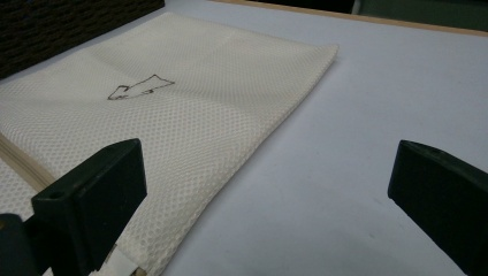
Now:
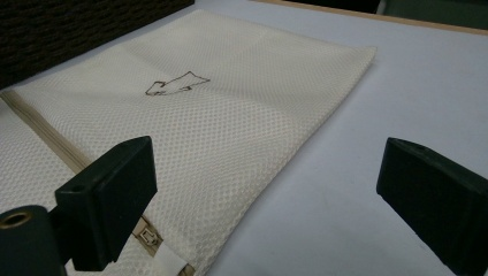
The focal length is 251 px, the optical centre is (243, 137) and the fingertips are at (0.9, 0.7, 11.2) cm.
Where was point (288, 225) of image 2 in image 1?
[244, 223]
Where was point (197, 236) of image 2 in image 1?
[149, 238]
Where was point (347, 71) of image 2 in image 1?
[309, 69]
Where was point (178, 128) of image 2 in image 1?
[137, 131]
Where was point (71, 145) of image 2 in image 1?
[24, 153]
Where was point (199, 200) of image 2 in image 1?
[153, 203]
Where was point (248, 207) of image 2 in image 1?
[204, 207]
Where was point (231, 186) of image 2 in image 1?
[185, 187]
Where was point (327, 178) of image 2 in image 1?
[285, 175]
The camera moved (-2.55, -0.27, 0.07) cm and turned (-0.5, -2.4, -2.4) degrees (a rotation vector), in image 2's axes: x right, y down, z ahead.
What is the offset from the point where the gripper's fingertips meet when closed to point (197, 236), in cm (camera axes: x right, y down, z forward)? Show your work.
In image 1: (149, 238)
Lens distortion: small
Without the rotation = (149, 238) rotated by (0.5, 2.4, 2.4) degrees = (157, 230)
Shift in x = 157 − 197 = -40 px
Pixels from centre = 157 − 243 = -86 px
Depth = (focal length × move right − pixels from centre × move ahead) / shift = (251 × (-2.55) − (-86) × 0.07) / (-40) = (-640.05 − (-6.02)) / (-40) = -634.03 / (-40) = 15.9 cm
Right of the camera = (x − centre x) × depth / focal length = (197 − 243) × 15.9 / 251 = -2.9 cm
Down from the camera = (y − centre y) × depth / focal length = (236 − 137) × 15.9 / 251 = 6.3 cm
Offset = (right, down, depth) − fingertips = (-2.9, 6.3, 15.9) − (0.9, 0.7, 11.2) = (-3.8, 5.6, 4.7) cm
Between the fingers? no
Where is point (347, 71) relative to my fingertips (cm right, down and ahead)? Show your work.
In image 1: (309, 69)
Lens distortion: small
Without the rotation = (309, 69) rotated by (0.5, 2.4, 2.4) degrees = (323, 69)
Shift in x = 323 − 347 = -24 px
Pixels from centre = 323 − 243 = 80 px
Depth = (focal length × move right − pixels from centre × move ahead) / shift = (251 × (-2.55) − 80 × 0.07) / (-24) = (-640.05 − 5.6) / (-24) = -645.65 / (-24) = 26.9 cm
Right of the camera = (x − centre x) × depth / focal length = (347 − 243) × 26.9 / 251 = 11.1 cm
Down from the camera = (y − centre y) × depth / focal length = (71 − 137) × 26.9 / 251 = -7.1 cm
Offset = (right, down, depth) − fingertips = (11.1, -7.1, 26.9) − (0.9, 0.7, 11.2) = (10.2, -7.8, 15.7) cm
Between the fingers? no
